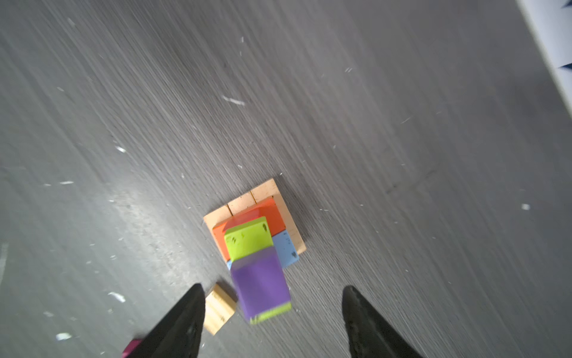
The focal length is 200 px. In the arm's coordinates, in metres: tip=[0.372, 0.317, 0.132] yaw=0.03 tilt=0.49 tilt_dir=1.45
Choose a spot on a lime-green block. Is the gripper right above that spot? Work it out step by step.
Lime-green block: at (247, 237)
Spot straight below the gripper: (269, 270)
Error right in the image: about -0.014 m
Error up in the image: about 0.014 m
Image right, in the arm's axes = (cos(yaw), sin(yaw)) = (cos(0.03), sin(0.03)) = (1.000, 0.030)
Image up, in the arm's axes = (-sin(yaw), cos(yaw)) = (-0.030, 1.000)
Move = error right * image right + error up * image up = -0.014 * (1.000, 0.030) + 0.014 * (-0.030, 1.000) = (-0.014, 0.014) m
Target = tip + move = (0.372, 0.317) + (-0.014, 0.014) = (0.358, 0.331) m
Distance to move = sqrt((-0.014)^2 + 0.014^2) = 0.01980 m
Lined up (within 0.02 m)? 0.01980 < 0.02, so yes
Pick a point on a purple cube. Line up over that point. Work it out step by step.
Purple cube: at (257, 274)
Spot straight below the gripper: (269, 270)
Error right in the image: about -0.007 m
Error up in the image: about -0.003 m
Image right, in the arm's axes = (cos(yaw), sin(yaw)) = (cos(0.03), sin(0.03)) = (1.000, 0.030)
Image up, in the arm's axes = (-sin(yaw), cos(yaw)) = (-0.030, 1.000)
Move = error right * image right + error up * image up = -0.007 * (1.000, 0.030) + (-0.003) * (-0.030, 1.000) = (-0.007, -0.003) m
Target = tip + move = (0.372, 0.317) + (-0.007, -0.003) = (0.365, 0.314) m
Distance to move = sqrt((-0.007)^2 + (-0.003)^2) = 0.008 m
Lined up before moving (within 0.02 m)? 0.008 < 0.02, so yes
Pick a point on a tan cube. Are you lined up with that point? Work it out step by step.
Tan cube: at (221, 305)
Spot straight below the gripper: (269, 270)
Error right in the image: about -0.041 m
Error up in the image: about -0.062 m
Image right, in the arm's axes = (cos(yaw), sin(yaw)) = (cos(0.03), sin(0.03)) = (1.000, 0.030)
Image up, in the arm's axes = (-sin(yaw), cos(yaw)) = (-0.030, 1.000)
Move = error right * image right + error up * image up = -0.041 * (1.000, 0.030) + (-0.062) * (-0.030, 1.000) = (-0.039, -0.063) m
Target = tip + move = (0.372, 0.317) + (-0.039, -0.063) = (0.333, 0.254) m
Distance to move = sqrt((-0.039)^2 + (-0.063)^2) = 0.074 m
Lined up (within 0.02 m)? 0.074 >= 0.02, so no
